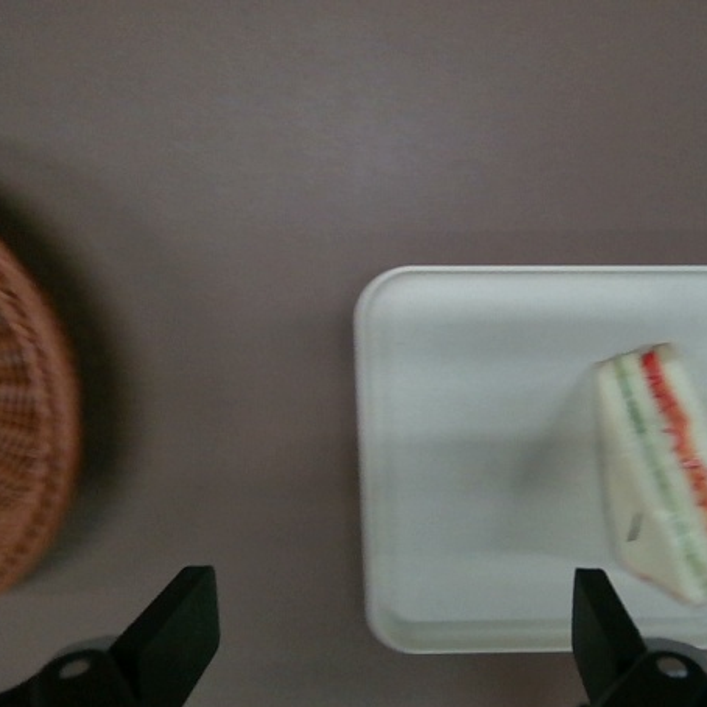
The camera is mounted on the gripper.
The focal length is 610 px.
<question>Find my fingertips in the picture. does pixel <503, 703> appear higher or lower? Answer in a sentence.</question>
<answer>In the picture, pixel <503, 703> appears lower than the fingertips.</answer>
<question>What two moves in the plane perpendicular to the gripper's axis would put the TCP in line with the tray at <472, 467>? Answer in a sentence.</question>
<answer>To center the tray at <472, 467> on the tool axis, the gripper moves 3.1 centimetres right and 4.1 centimetres down.</answer>
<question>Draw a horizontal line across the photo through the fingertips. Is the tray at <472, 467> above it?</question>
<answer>Yes.</answer>
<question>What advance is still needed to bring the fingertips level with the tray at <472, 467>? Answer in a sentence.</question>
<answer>In the gripper's forward direction, the gap from the tips to the tray at <472, 467> measures 22.5 centimetres.</answer>
